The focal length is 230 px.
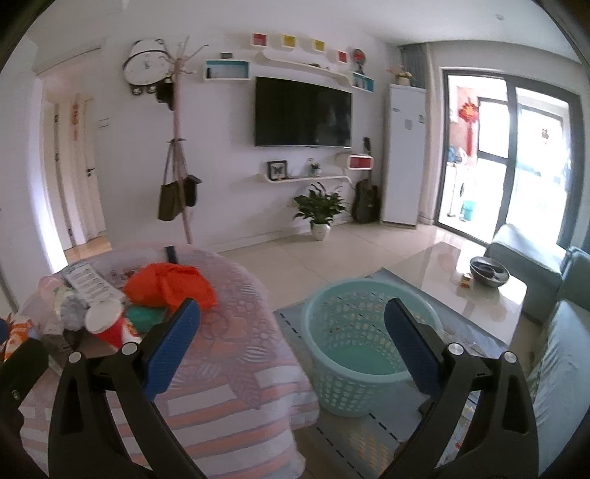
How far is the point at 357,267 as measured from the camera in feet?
5.71

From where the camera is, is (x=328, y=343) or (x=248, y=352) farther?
(x=328, y=343)

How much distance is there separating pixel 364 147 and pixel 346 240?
112.1 cm

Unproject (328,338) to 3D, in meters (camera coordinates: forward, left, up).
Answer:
(0.482, -0.078, -0.227)

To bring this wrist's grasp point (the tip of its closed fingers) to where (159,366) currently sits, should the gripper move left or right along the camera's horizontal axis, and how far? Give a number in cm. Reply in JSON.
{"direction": "left", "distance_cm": 5.0}

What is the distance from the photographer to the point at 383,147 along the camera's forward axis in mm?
2513

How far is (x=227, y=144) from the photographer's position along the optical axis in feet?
5.38

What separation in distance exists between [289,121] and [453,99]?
3246 millimetres

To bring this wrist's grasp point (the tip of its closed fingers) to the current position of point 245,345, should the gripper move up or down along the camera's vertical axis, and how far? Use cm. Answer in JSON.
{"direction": "down", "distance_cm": 8.0}

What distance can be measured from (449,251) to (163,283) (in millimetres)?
1406

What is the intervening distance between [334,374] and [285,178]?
1870 millimetres

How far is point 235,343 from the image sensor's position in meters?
0.23

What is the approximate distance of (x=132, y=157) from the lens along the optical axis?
4.170 ft

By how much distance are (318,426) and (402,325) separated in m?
0.47

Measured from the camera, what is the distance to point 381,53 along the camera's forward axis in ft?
6.45

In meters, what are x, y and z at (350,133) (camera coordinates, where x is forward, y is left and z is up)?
(2.149, -0.592, 1.109)

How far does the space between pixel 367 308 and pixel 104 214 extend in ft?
6.11

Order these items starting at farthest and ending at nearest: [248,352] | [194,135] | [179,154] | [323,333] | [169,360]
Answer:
1. [194,135]
2. [179,154]
3. [323,333]
4. [248,352]
5. [169,360]

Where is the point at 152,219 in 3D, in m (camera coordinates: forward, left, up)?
(1.511, 1.108, 0.153)

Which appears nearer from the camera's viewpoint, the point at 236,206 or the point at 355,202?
the point at 236,206

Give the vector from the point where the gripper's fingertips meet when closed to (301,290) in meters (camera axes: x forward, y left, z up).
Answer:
(1.347, -0.047, -0.299)

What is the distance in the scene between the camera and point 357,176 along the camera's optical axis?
2438mm

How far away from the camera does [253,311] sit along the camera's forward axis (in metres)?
0.28

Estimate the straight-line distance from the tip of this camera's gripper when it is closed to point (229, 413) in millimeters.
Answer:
134

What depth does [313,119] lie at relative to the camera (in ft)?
6.18

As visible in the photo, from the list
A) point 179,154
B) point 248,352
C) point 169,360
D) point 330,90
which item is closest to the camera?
point 169,360
